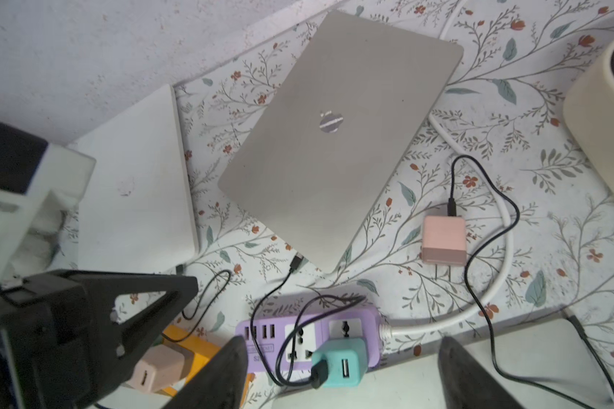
Operator: State whether the laptop @ (310,168) appears left or right of the gripper. Use a full sentence.
Robot: Measured against the claw, the laptop @ (310,168) lies left.
Operator: State whether the purple power strip @ (272,327) appears left or right of the gripper. Use a full sentence.
Robot: Measured against the claw, the purple power strip @ (272,327) lies left.
Operator: State whether the pink charger @ (444,241) appears left or right of the gripper. Use a full sentence.
Robot: Measured against the claw, the pink charger @ (444,241) lies right.
Operator: How far ahead of the fingertips is the laptop @ (310,168), measured along the gripper's pointing direction? Use a full sentence.
Robot: The fingertips would come level with the laptop @ (310,168) after a forward move of 24.4cm.
Operator: How much more must the gripper move forward for its fingers to be level with the pink charger @ (444,241)? Use a full sentence.
Robot: Looking down the gripper's axis, the fingertips are behind the pink charger @ (444,241) by 14.6cm.
